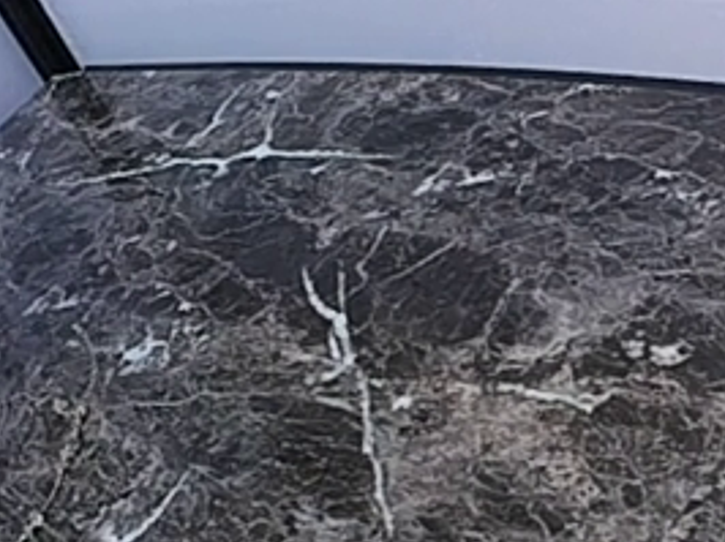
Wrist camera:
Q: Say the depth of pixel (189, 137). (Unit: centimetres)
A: around 62.7 centimetres
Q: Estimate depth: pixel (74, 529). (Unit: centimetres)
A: around 39.7 centimetres
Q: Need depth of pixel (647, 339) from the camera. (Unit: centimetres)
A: around 35.4 centimetres
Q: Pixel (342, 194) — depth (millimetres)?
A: around 505 millimetres
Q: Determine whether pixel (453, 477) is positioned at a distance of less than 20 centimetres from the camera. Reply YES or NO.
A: NO
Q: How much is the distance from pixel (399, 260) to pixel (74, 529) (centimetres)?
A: around 19.7 centimetres
